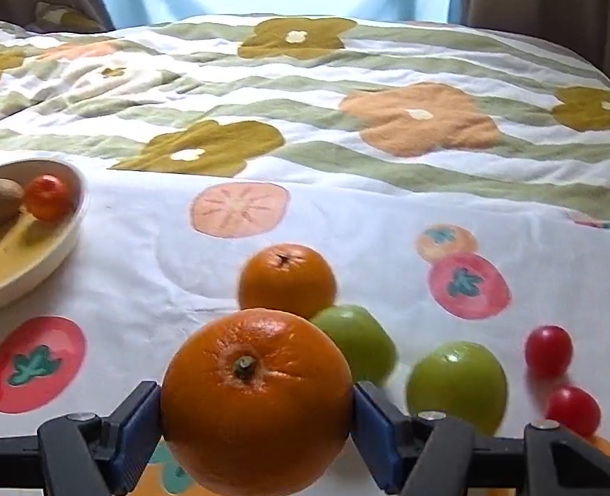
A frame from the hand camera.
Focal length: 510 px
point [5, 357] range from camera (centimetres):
30.7
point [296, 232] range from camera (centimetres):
39.2
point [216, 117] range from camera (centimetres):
90.1
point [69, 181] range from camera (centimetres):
41.8
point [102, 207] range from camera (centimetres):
42.7
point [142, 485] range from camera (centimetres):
24.3
